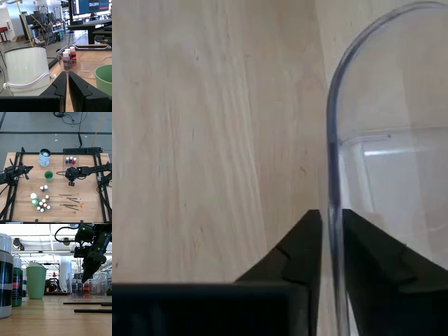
1. Verify: TCP axis passes within 1 inch of the tub seen at (447, 140).
a) Yes
b) No
b
2. What distance along the pointing axis separates the jaws from the tub seen at (447, 140), in inches? No need to be exact.
3 inches
